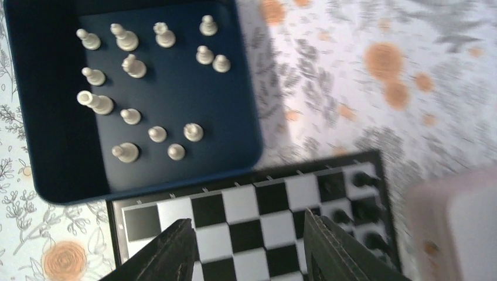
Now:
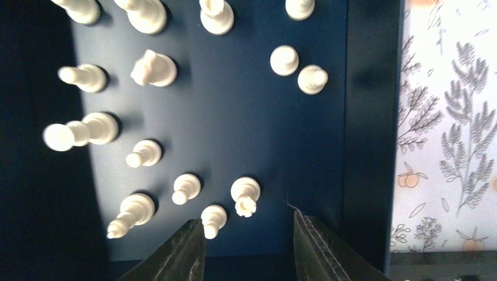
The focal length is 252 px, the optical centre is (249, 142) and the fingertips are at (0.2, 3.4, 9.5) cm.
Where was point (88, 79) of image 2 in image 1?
[95, 77]
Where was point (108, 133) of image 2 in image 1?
[108, 106]
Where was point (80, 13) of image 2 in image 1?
[90, 43]
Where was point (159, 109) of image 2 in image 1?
[137, 92]
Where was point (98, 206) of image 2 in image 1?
[102, 154]
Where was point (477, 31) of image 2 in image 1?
[306, 33]
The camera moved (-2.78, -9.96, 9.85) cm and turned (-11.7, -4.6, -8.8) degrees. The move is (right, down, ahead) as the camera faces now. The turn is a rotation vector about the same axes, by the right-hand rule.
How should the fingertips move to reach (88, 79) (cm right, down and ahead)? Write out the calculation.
In image 1: (95, 77)
Lens distortion: small
With the camera's turn undone = (95, 77) rotated by (11.7, 4.6, 8.8) degrees = (126, 0)
Parallax in y = 0 - 79 = -79 px
Pixels from centre = 0 - 142 = -142 px
Depth = (focal length × move down - pixels from centre × move ahead) / parallax = (252 × (-9.96) - (-142) × 9.85) / (-79) = (-2509.92 - (-1398.7)) / (-79) = -1111.22 / (-79) = 14.1 cm
Right of the camera = (x - centre x) × depth / focal length = (88 - 249) × 14.1 / 252 = -9.0 cm
Down from the camera = (y - centre y) × depth / focal length = (79 - 142) × 14.1 / 252 = -3.5 cm
Offset = (right, down, depth) - fingertips = (-9.0, -3.5, 14.1) - (0.2, 3.4, 9.5) = (-9.2, -6.9, 4.6) cm
Between the fingers? no
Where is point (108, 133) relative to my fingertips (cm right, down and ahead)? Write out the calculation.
In image 1: (108, 106)
Lens distortion: small
With the camera's turn undone = (108, 106) rotated by (11.7, 4.6, 8.8) degrees = (137, 33)
Parallax in y = 33 - 133 = -100 px
Pixels from centre = 33 - 142 = -109 px
Depth = (focal length × move down - pixels from centre × move ahead) / parallax = (252 × (-9.96) - (-109) × 9.85) / (-100) = (-2509.92 - (-1073.65)) / (-100) = -1436.27 / (-100) = 14.4 cm
Right of the camera = (x - centre x) × depth / focal length = (108 - 249) × 14.4 / 252 = -8.1 cm
Down from the camera = (y - centre y) × depth / focal length = (133 - 142) × 14.4 / 252 = -0.5 cm
Offset = (right, down, depth) - fingertips = (-8.1, -0.5, 14.4) - (0.2, 3.4, 9.5) = (-8.3, -3.9, 4.9) cm
Between the fingers? no
